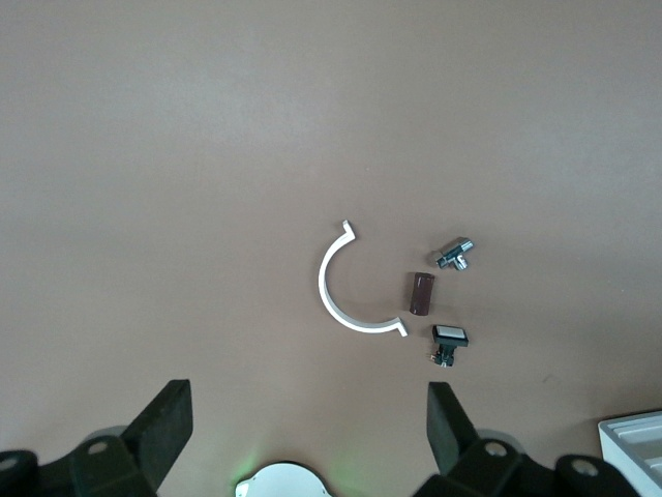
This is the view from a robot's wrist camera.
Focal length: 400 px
the spot at (404, 401) camera depth = 0.666 m.
lens-to-spot at (326, 419) distance = 0.683 m.
the spot at (579, 196) z distance from camera = 0.578 m.
the spot at (164, 408)/the spot at (34, 212) farther from lens = The spot at (34, 212).
d(the spot at (164, 408), the spot at (34, 212)) = 0.677 m.
